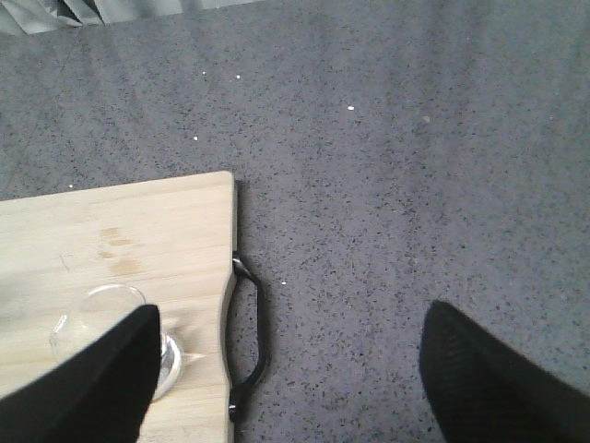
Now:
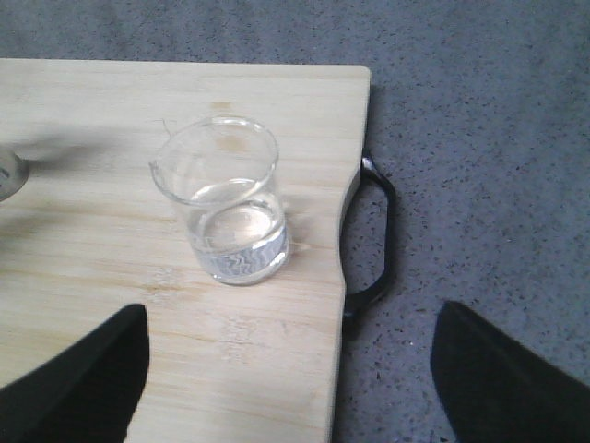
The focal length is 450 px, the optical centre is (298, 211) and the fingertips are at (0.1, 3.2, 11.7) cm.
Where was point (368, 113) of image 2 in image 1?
[236, 212]
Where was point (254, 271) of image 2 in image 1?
[156, 390]
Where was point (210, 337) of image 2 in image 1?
out of view
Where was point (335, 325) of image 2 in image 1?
[223, 420]
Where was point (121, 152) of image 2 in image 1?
[28, 297]
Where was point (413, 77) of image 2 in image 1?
[271, 167]
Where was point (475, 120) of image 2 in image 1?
[321, 201]
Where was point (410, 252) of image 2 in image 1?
[280, 333]
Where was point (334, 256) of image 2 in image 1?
[218, 358]
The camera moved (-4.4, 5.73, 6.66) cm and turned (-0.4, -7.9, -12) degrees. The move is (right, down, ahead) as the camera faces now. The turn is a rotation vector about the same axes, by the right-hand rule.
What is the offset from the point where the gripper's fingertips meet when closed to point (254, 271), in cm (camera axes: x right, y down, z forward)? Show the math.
In image 1: (156, 390)
Lens distortion: small
Without the rotation = (156, 390) rotated by (0.4, 7.9, 12) degrees = (190, 354)
Parallax in y = 354 - 271 = 83 px
Pixels from centre = 354 - 211 = 143 px
Depth = (focal length * move down - pixels from centre * move ahead) / parallax = (450 * 5.73 - 143 * 6.66) / 83 = (2578.5 - 952.38) / 83 = 1626.12 / 83 = 19.6 cm
Right of the camera = (x - centre x) * depth / focal length = (254 - 298) * 19.6 / 450 = -1.9 cm
Down from the camera = (y - centre y) * depth / focal length = (271 - 211) * 19.6 / 450 = 2.6 cm
Offset = (right, down, depth) - fingertips = (-1.9, 2.6, 19.6) - (0.1, 3.2, 11.7) = (-2.0, -0.6, 7.9) cm
Would the fingertips close on that exact spot? no
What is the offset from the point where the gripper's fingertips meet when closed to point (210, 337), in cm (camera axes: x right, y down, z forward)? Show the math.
In image 1: out of view, so can't triangulate
Estimated depth ~ 18.8 cm
Right of the camera = (x - centre x) * depth / focal length = (210 - 298) * 18.8 / 450 = -3.7 cm
Down from the camera = (y - centre y) * depth / focal length = (337 - 211) * 18.8 / 450 = 5.3 cm
Offset = (right, down, depth) - fingertips = (-3.7, 5.3, 18.8) - (0.1, 3.2, 11.7) = (-3.8, 2.1, 7.1) cm
Would the fingertips close on that exact spot? no
